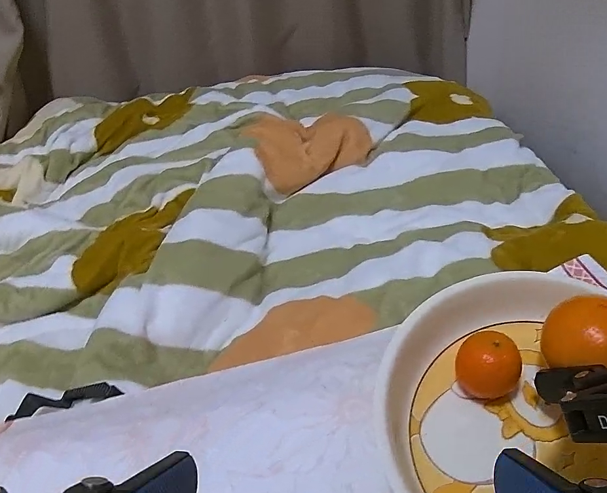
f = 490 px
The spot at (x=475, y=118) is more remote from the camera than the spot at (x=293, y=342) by 0.432 m.
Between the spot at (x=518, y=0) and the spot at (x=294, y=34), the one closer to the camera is the spot at (x=518, y=0).
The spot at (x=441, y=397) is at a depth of 0.251 m.
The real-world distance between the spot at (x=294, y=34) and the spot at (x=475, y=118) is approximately 0.587 m.
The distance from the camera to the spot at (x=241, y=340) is 0.516 m.
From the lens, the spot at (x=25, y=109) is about 1.112 m away.
